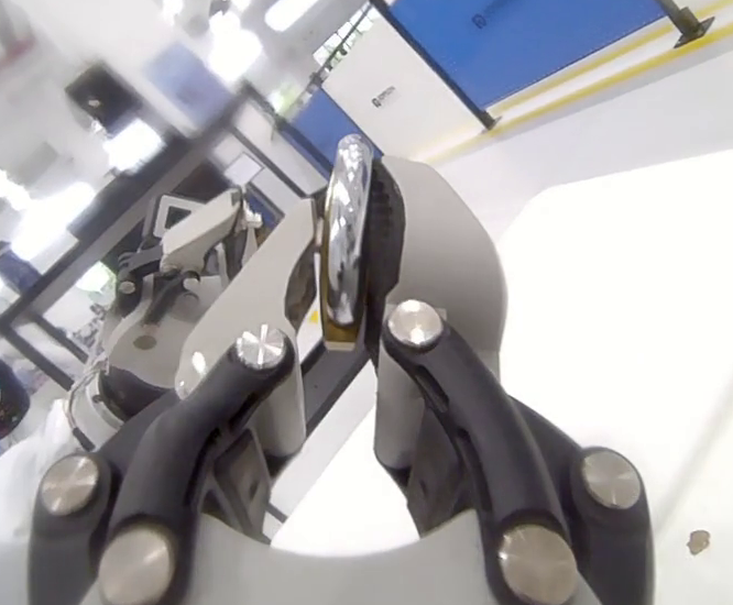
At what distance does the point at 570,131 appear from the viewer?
7.908 feet

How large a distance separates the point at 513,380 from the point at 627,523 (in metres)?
0.46

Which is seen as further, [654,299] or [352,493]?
[352,493]

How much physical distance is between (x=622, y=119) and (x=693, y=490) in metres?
2.16

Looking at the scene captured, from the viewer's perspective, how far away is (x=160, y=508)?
0.07 meters

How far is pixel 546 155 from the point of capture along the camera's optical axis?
2.48 meters

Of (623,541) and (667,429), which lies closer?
(623,541)

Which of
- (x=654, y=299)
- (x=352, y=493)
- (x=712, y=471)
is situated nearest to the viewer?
(x=712, y=471)

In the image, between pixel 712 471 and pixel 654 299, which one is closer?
pixel 712 471

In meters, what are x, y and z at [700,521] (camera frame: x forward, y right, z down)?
(0.311, 0.185, 0.121)

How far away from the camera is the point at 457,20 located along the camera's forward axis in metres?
2.77

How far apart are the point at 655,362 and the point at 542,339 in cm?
12.7

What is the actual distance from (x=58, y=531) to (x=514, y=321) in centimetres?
54.3

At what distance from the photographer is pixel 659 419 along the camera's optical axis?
1.218ft

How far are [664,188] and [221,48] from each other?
20.063 feet

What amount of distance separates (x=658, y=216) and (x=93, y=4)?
10.394 ft

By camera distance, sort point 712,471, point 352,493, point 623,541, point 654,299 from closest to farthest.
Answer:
point 623,541
point 712,471
point 654,299
point 352,493

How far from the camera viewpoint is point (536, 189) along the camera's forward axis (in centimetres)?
233.2

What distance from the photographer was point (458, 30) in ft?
9.33

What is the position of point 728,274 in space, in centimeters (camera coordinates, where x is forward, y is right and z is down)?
(40.1, 27.4, -2.0)

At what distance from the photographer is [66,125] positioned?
473.7 cm

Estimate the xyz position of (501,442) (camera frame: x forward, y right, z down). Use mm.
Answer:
(78, 19, 19)

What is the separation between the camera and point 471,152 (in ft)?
11.10
